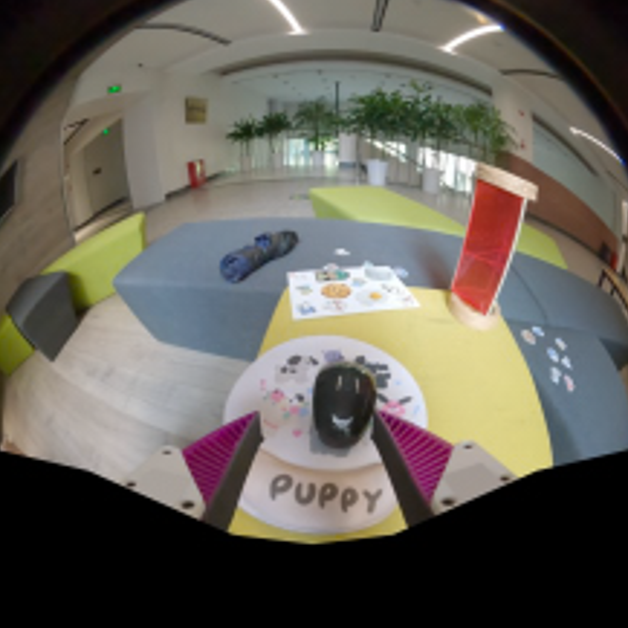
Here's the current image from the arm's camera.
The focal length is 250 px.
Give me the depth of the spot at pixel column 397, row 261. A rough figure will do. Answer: About 61 centimetres.
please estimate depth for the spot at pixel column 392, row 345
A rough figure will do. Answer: About 33 centimetres.
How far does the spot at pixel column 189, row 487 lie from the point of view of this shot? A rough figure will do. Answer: About 7 centimetres.
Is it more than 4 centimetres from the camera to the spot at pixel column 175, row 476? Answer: Yes.
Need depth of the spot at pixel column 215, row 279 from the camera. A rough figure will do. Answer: About 58 centimetres.
